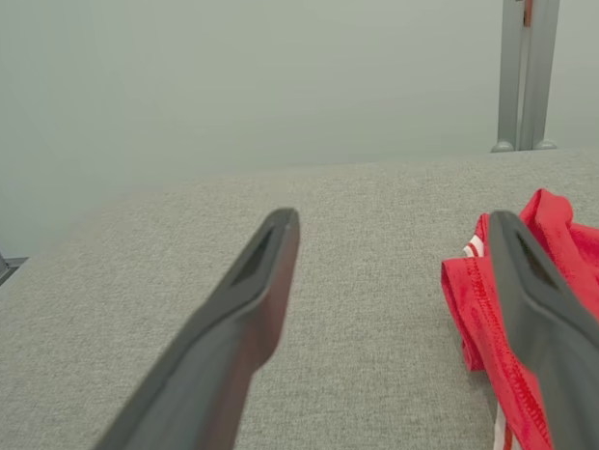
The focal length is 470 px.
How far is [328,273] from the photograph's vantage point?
32.9 cm

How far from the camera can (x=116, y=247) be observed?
16.87 inches

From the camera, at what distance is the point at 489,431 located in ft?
0.709

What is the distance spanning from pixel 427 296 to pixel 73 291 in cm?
26.7

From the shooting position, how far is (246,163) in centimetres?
83.6

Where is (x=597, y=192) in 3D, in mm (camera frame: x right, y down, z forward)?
(241, -26, 348)

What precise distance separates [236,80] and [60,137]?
33.0cm

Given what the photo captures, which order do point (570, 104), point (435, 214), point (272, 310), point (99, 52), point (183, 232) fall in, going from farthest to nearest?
point (99, 52), point (570, 104), point (183, 232), point (435, 214), point (272, 310)

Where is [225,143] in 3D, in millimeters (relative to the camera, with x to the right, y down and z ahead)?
(-122, -139, 822)

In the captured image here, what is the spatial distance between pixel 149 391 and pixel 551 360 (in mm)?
62

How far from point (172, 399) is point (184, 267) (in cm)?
31.6

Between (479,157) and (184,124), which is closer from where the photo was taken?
(479,157)

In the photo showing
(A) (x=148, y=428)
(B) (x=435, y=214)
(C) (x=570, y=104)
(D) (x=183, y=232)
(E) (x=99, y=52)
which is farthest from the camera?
(E) (x=99, y=52)

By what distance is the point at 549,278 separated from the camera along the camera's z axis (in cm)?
8.3

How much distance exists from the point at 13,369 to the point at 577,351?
34.7cm

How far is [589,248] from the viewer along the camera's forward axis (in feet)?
0.748

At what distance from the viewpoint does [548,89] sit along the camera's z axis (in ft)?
2.223

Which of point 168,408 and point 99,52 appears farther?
point 99,52

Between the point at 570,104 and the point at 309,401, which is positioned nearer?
the point at 309,401

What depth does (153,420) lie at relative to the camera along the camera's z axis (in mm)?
64

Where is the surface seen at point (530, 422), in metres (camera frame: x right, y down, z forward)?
(0.093, 0.080, 0.181)

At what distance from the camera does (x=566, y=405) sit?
6.8cm

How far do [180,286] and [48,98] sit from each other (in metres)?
0.618
